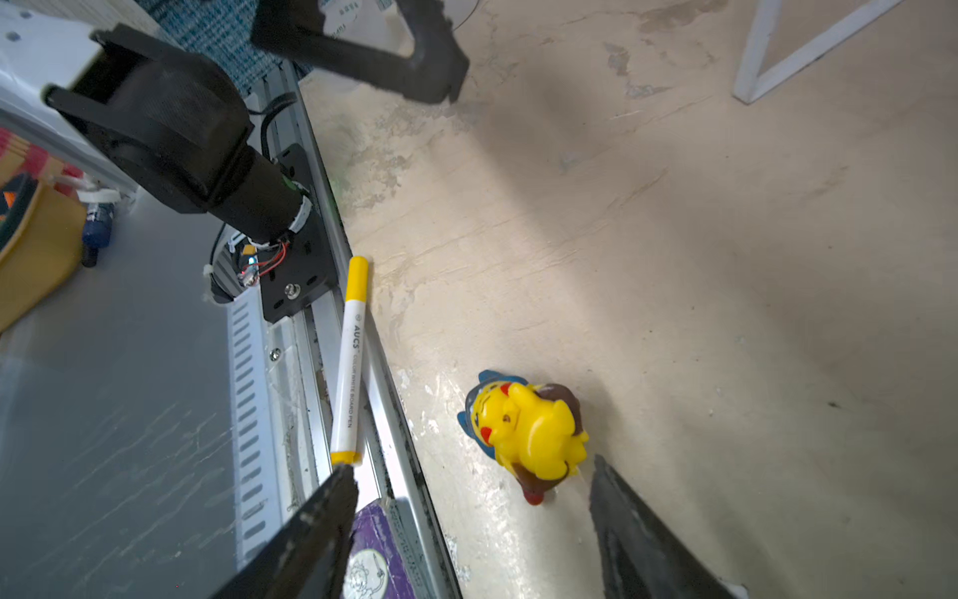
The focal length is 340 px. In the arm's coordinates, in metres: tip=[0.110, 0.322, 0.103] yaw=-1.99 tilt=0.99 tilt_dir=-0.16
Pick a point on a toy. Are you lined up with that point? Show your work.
Toy: pixel (528, 431)
Spot straight below the gripper: (516, 484)
Offset right in the image ≈ 0.008 m
Offset up in the image ≈ 0.019 m
Image right, in the arm's axes = (cos(yaw), sin(yaw)) = (cos(-1.99), sin(-1.99)) = (-0.407, -0.913)
Image up, in the arm's axes = (-sin(yaw), cos(yaw)) = (0.913, -0.407)
Move = offset right * image right + offset up * image up = 0.008 * (-0.407, -0.913) + 0.019 * (0.913, -0.407) = (0.014, -0.015) m
New position = tip + move = (0.110, 0.322) + (0.014, -0.015) = (0.124, 0.307) m
Distance to move = sqrt(0.014^2 + (-0.015)^2) = 0.021 m
Lined up (within 0.02 m)? 0.021 >= 0.02, so no
